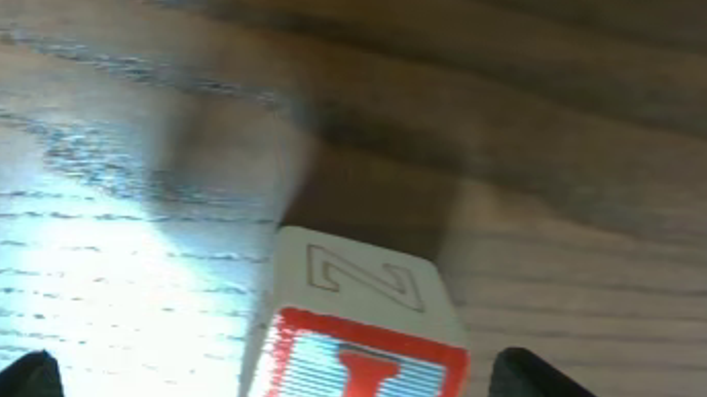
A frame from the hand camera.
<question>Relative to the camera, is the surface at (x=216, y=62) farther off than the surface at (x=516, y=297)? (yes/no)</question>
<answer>no</answer>
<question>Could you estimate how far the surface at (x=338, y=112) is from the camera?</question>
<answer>11.7 centimetres</answer>
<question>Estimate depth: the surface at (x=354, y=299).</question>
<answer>10.3 centimetres</answer>
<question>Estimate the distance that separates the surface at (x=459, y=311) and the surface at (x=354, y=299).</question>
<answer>3.7 centimetres</answer>
